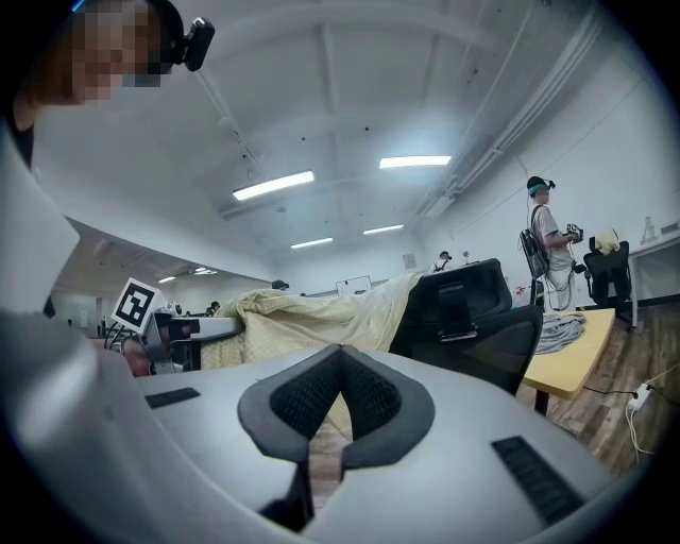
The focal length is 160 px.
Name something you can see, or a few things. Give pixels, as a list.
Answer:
- garment [308,319]

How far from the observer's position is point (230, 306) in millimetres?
215

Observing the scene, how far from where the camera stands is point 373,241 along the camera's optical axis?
5853mm

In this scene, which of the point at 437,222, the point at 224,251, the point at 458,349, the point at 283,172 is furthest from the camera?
the point at 437,222

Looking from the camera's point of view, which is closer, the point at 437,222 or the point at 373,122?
the point at 373,122

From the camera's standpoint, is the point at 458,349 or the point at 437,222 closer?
the point at 458,349

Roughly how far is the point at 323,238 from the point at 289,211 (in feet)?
5.385

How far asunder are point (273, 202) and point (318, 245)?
2438mm

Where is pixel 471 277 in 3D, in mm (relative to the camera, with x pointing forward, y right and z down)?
(351, 336, 23)

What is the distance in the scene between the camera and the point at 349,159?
290.2 centimetres

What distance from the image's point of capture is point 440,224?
449.9 cm

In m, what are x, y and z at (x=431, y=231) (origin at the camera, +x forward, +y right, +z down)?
(5.037, 3.101, -1.311)

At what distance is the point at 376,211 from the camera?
4810mm

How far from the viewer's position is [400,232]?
19.290 ft

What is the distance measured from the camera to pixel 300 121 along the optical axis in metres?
1.958

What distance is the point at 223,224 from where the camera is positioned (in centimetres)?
346.9

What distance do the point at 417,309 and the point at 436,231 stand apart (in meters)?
5.404

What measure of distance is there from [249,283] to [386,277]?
4781 mm
